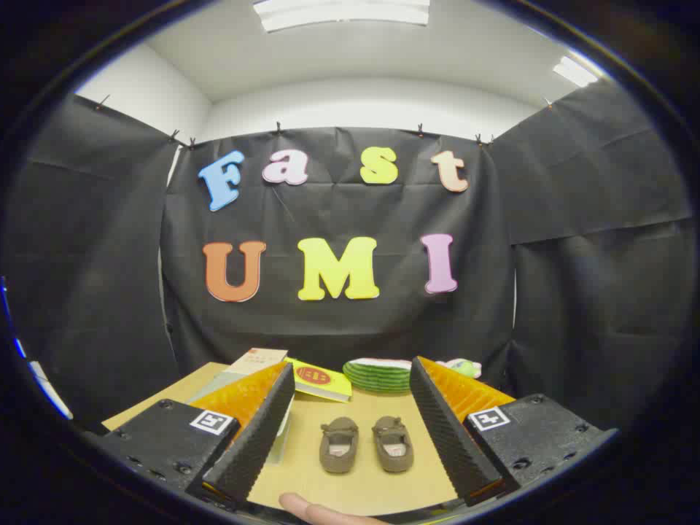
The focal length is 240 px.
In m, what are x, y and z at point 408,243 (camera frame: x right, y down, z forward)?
(0.268, -0.103, 1.068)

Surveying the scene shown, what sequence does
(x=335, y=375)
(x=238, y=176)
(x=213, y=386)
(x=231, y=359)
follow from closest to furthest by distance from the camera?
1. (x=213, y=386)
2. (x=335, y=375)
3. (x=231, y=359)
4. (x=238, y=176)

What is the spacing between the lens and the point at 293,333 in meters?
1.01

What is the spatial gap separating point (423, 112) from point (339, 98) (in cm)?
54.4

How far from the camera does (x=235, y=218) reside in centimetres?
109.1

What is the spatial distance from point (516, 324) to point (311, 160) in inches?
55.78

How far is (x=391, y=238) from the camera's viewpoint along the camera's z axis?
107.5cm

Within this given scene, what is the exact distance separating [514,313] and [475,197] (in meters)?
0.70

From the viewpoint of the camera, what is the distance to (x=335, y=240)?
1.08m

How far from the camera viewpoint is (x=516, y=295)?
980 millimetres

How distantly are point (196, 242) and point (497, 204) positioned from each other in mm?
1586

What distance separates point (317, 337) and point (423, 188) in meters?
0.94

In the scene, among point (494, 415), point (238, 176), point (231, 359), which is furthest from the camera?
point (238, 176)

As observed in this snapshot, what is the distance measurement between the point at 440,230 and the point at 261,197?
0.89m

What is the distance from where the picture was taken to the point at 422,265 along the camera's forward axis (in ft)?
3.44

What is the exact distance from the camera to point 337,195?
109.3 centimetres

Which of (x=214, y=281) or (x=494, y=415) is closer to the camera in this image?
(x=494, y=415)

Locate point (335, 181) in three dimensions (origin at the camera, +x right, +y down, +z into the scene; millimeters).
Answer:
(-72, -455, 1102)

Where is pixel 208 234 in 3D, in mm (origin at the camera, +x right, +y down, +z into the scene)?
(-728, -174, 1078)

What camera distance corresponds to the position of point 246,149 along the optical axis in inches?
44.69

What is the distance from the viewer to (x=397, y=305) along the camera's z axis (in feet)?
3.40

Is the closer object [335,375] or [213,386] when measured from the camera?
[213,386]
